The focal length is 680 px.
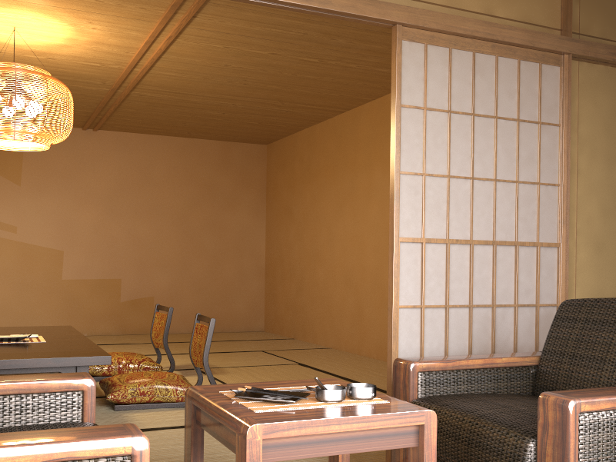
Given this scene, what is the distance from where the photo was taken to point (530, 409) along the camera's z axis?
7.44ft

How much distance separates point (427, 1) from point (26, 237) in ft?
20.1

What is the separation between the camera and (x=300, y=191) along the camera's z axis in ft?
26.8

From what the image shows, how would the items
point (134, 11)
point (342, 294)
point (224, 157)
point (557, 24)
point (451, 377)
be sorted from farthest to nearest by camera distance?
1. point (224, 157)
2. point (342, 294)
3. point (134, 11)
4. point (557, 24)
5. point (451, 377)

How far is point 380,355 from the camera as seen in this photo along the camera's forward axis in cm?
643

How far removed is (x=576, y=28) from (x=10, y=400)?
10.3 ft

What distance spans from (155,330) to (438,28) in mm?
3466

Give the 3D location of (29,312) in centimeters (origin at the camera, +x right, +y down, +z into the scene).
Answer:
(-325, 95, 779)

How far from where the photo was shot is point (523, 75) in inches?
192

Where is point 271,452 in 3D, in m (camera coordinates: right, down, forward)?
(-0.09, 0.54, 1.62)

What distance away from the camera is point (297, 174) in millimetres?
8276

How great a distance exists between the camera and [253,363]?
6006 millimetres

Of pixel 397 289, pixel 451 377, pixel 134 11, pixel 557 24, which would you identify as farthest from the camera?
pixel 134 11

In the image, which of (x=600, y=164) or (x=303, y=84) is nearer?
(x=600, y=164)

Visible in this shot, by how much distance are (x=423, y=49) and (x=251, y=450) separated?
9.33 ft

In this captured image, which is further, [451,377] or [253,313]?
[253,313]

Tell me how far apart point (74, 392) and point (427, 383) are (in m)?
1.27

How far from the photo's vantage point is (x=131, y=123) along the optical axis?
7.86m

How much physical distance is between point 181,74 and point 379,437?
4.69m

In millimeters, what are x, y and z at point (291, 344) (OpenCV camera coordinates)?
(-181, 1271, 7560)

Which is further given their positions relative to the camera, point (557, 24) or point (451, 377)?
point (557, 24)

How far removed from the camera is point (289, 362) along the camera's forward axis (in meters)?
6.15

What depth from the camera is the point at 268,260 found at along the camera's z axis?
9.02 metres
